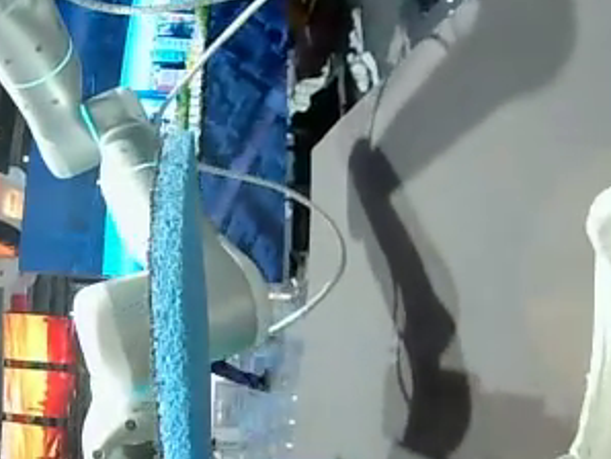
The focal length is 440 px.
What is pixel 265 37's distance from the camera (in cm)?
276.1

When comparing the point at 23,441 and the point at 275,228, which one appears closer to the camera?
the point at 275,228

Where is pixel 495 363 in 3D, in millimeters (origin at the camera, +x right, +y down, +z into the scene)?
(179, 112, 359)

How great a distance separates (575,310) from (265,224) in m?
2.37

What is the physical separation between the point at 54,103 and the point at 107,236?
171.9cm

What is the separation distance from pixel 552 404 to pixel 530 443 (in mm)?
40

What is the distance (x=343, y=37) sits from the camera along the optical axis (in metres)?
2.87

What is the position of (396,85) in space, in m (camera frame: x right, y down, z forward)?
(0.137, -0.211, 0.598)

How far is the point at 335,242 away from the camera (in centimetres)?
81.1

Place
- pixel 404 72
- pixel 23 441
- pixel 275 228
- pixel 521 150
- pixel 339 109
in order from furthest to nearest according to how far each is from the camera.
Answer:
pixel 23 441, pixel 339 109, pixel 275 228, pixel 404 72, pixel 521 150

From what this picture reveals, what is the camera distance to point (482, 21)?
0.40 metres

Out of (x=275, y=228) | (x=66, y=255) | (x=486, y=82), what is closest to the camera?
(x=486, y=82)

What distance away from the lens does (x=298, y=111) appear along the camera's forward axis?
339.4 cm

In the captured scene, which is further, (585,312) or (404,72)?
(404,72)

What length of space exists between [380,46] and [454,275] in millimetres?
2226

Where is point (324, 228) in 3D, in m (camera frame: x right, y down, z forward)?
(0.039, -0.003, 0.877)

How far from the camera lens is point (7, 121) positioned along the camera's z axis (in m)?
6.09

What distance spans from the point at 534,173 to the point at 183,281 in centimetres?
35.3

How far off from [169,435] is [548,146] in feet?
1.19

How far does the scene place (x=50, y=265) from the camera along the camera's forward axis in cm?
193.9

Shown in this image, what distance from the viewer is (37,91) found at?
451 millimetres

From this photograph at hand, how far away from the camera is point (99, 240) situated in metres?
2.04

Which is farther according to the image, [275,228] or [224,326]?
[275,228]
